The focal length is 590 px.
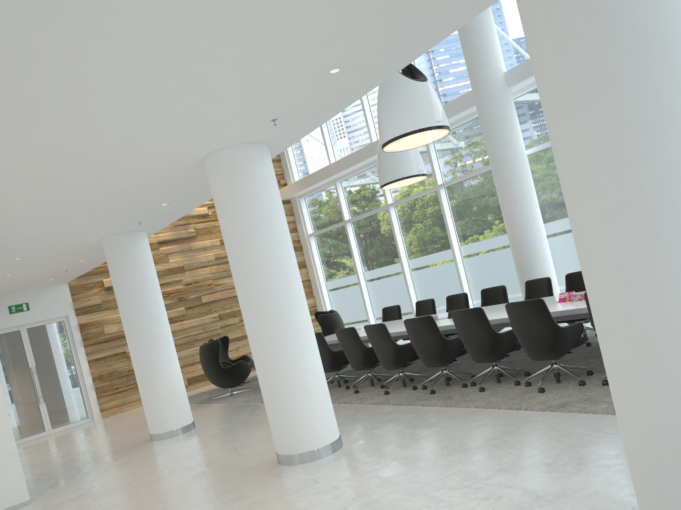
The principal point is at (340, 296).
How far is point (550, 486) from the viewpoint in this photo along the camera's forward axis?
3.74 m

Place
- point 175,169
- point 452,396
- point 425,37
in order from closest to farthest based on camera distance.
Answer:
point 425,37, point 175,169, point 452,396

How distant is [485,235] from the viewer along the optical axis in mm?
12223

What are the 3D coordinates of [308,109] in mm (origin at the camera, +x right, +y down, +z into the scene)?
(-278, -1603, 5078)

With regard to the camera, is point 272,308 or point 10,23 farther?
point 272,308

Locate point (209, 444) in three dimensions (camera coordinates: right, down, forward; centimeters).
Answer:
(-167, 190, 753)

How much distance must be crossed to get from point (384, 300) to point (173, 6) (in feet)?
40.0

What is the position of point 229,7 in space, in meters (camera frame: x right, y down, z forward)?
(-0.58, -1.50, 3.07)

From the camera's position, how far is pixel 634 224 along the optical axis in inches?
96.9

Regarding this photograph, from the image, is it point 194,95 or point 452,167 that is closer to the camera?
point 194,95

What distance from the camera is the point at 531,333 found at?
6.07 meters

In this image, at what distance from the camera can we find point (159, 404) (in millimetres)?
8649

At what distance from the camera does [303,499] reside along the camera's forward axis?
15.2ft

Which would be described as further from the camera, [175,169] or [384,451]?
[175,169]

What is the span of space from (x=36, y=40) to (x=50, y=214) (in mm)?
3960

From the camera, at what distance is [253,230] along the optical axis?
5590mm

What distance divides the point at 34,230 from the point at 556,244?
8.64m

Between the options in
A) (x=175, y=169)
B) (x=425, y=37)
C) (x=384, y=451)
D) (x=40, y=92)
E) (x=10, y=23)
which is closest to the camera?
(x=10, y=23)

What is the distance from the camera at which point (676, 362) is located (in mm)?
2453

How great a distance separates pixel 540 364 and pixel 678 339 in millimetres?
5101

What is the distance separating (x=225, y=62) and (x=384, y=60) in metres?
1.26

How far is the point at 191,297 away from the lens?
14458 mm

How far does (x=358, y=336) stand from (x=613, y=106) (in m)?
6.11
